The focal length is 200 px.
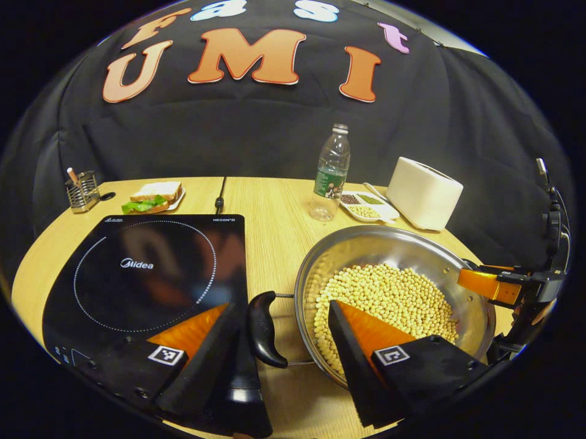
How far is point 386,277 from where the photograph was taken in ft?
0.826

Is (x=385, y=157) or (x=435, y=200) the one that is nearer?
(x=435, y=200)

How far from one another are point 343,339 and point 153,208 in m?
0.408

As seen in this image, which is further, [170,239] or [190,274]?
[170,239]

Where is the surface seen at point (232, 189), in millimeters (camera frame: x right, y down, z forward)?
(-163, -94, 504)

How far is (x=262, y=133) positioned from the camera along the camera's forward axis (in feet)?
1.932

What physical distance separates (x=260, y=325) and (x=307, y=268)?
7.6 cm

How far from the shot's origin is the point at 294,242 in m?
0.317

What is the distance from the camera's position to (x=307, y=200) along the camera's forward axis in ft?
1.600

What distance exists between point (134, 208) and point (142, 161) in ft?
1.300

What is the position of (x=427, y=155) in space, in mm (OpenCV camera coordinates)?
(606, -325, 676)

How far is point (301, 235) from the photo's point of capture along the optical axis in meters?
0.341

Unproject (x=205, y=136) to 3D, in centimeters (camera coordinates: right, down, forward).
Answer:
(-28.6, -31.8, 54.9)

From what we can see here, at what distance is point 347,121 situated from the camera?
0.605m

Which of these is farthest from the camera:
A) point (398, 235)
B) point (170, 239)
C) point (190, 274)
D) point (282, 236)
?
point (282, 236)

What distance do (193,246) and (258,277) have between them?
9.4 centimetres

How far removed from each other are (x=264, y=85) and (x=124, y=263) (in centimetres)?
65.1

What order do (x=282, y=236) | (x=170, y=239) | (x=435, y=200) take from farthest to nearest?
1. (x=435, y=200)
2. (x=282, y=236)
3. (x=170, y=239)

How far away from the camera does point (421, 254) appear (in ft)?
0.849

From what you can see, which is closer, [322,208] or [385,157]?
[322,208]

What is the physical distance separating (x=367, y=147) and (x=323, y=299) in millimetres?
683

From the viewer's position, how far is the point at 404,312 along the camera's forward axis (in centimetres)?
19.3

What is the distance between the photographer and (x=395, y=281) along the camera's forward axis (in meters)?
0.247
